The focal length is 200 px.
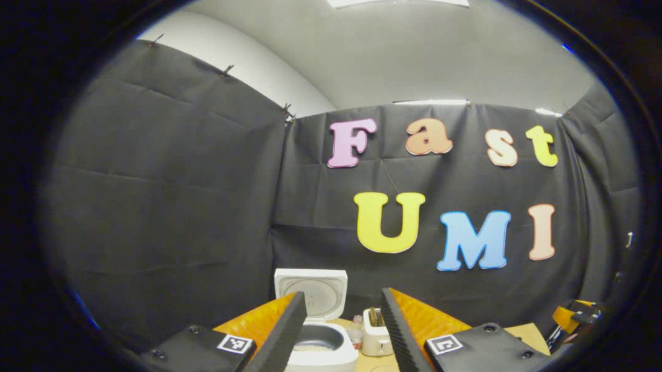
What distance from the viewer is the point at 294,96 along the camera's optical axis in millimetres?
2367

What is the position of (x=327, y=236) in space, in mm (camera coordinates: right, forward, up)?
(-20, 1080, -320)

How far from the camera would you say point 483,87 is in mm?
1750

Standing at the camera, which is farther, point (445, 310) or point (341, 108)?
point (341, 108)

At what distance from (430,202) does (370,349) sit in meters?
0.825

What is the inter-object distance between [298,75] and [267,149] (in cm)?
195.8

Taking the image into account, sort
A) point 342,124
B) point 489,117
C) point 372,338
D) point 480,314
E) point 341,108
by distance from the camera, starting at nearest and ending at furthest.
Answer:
point 372,338 < point 480,314 < point 489,117 < point 342,124 < point 341,108

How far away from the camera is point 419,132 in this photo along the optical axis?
104.3 cm

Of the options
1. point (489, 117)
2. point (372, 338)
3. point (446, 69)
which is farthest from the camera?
point (446, 69)

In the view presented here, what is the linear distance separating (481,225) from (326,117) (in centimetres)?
128.1

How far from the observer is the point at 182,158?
734 mm

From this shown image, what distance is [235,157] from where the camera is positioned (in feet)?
3.418

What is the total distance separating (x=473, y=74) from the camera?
162.4 centimetres

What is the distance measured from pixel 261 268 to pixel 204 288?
422 millimetres

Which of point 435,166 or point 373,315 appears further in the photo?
point 435,166

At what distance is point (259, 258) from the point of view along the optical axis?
109.2 cm

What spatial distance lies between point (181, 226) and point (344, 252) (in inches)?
33.50

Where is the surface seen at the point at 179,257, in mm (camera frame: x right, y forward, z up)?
(-699, 648, -344)

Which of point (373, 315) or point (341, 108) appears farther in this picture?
point (341, 108)

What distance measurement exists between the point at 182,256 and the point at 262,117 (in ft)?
3.572

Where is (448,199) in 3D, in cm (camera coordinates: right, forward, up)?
(58.7, 86.4, -6.7)

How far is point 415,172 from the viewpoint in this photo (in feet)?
3.242

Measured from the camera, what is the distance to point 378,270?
90.6 cm
